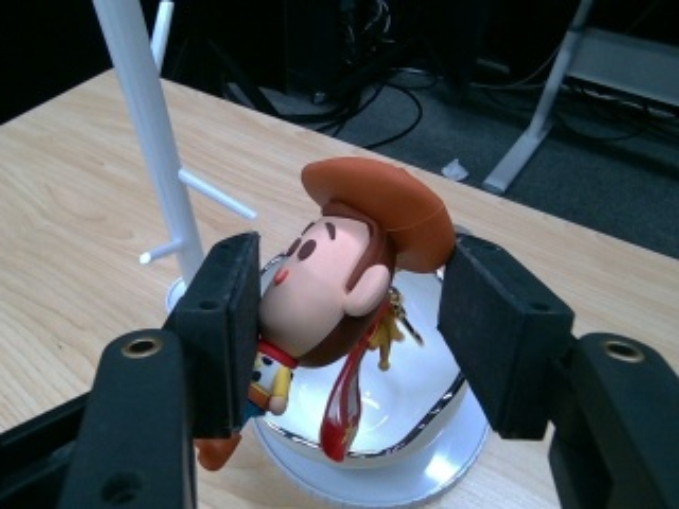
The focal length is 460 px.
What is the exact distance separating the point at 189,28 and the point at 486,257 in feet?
4.917

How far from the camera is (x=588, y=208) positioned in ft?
4.700

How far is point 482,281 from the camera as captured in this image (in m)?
0.089

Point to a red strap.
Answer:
[340, 408]

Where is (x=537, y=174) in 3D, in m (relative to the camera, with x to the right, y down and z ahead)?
(0.644, -0.259, 1.533)

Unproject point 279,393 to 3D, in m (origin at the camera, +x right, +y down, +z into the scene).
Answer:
(-0.012, 0.028, 0.093)

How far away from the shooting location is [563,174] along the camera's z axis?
5.040 ft

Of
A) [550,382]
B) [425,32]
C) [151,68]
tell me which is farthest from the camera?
[425,32]

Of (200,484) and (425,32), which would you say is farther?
(425,32)

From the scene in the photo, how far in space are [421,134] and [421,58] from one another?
1.590 ft

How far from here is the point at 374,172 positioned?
0.094 metres

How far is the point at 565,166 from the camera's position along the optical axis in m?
1.564

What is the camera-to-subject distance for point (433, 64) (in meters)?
1.884

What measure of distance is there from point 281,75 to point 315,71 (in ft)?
0.609

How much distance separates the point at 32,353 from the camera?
34.1cm

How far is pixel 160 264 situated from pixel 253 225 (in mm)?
93

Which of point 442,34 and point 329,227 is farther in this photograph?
point 442,34

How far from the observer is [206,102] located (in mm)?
583
